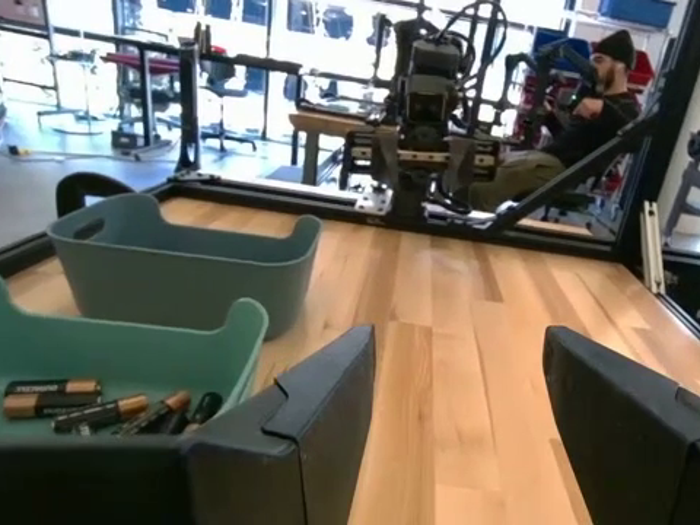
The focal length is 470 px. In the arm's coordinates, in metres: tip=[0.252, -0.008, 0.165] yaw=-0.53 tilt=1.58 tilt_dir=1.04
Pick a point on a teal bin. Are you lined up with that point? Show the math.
Teal bin: at (156, 271)
Spot straight below the gripper: below the image
Error right in the image: about -0.203 m
Error up in the image: about 0.243 m
Image right, in the arm's axes = (cos(yaw), sin(yaw)) = (cos(-0.53), sin(-0.53)) = (0.863, -0.506)
Image up, in the arm's axes = (-sin(yaw), cos(yaw)) = (0.506, 0.863)
Move = error right * image right + error up * image up = -0.203 * (0.863, -0.506) + 0.243 * (0.506, 0.863) = (-0.052, 0.312) m
New position = tip + move = (0.252, -0.008) + (-0.052, 0.312) = (0.200, 0.304) m
Distance to move = sqrt((-0.052)^2 + 0.312^2) = 0.316 m
Lined up (within 0.02 m)? 0.316 >= 0.02, so no
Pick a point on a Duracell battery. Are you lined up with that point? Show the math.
Duracell battery: at (117, 410)
Spot straight below the gripper: below the image
Error right in the image: about -0.180 m
Error up in the image: about 0.147 m
Image right, in the arm's axes = (cos(yaw), sin(yaw)) = (cos(-0.53), sin(-0.53)) = (0.863, -0.506)
Image up, in the arm's axes = (-sin(yaw), cos(yaw)) = (0.506, 0.863)
Move = error right * image right + error up * image up = -0.180 * (0.863, -0.506) + 0.147 * (0.506, 0.863) = (-0.081, 0.218) m
New position = tip + move = (0.252, -0.008) + (-0.081, 0.218) = (0.171, 0.210) m
Distance to move = sqrt((-0.081)^2 + 0.218^2) = 0.233 m
Lined up (within 0.02 m)? 0.233 >= 0.02, so no
